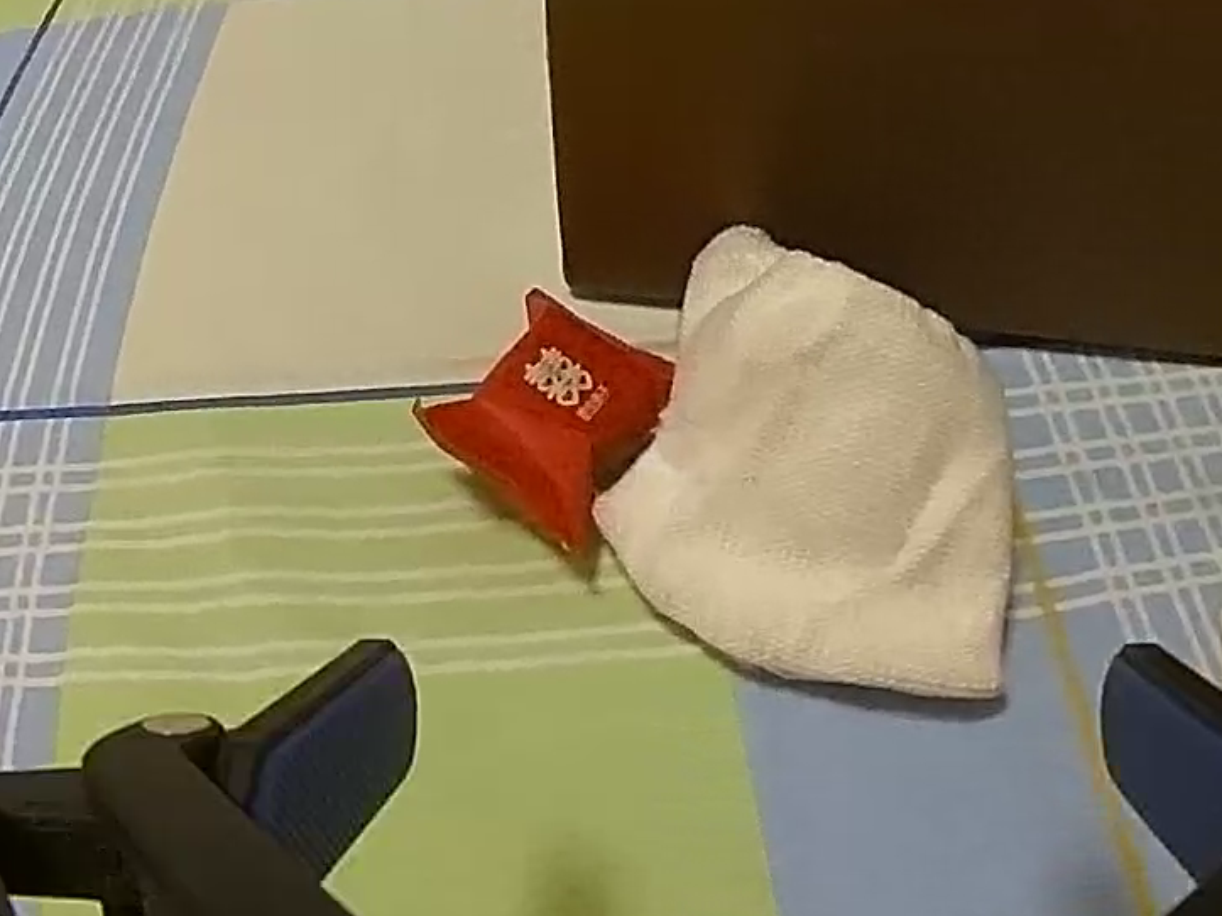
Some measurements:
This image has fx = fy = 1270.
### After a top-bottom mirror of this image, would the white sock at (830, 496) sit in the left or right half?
right

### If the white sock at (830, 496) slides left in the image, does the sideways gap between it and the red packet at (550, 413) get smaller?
yes

